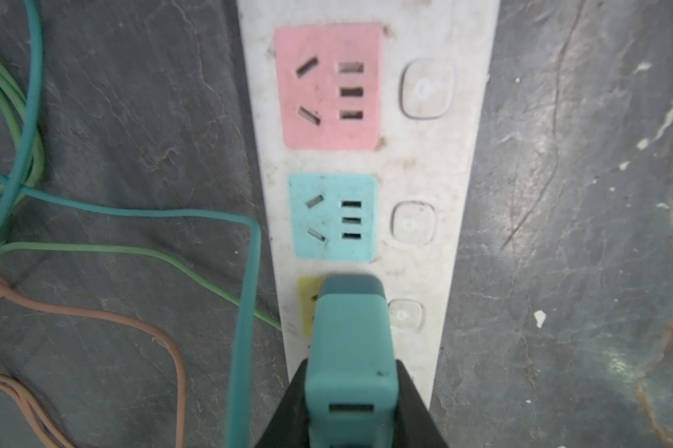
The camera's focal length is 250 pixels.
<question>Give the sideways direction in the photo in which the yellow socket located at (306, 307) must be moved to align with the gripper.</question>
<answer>right</answer>
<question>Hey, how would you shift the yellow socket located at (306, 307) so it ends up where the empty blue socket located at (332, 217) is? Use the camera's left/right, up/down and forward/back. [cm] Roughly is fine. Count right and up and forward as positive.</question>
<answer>(1, 4, -2)</answer>
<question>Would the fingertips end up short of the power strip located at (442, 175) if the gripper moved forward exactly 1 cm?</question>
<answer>Yes.</answer>
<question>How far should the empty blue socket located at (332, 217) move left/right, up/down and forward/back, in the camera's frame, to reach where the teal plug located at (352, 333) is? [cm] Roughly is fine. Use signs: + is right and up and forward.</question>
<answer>(1, -3, -2)</answer>
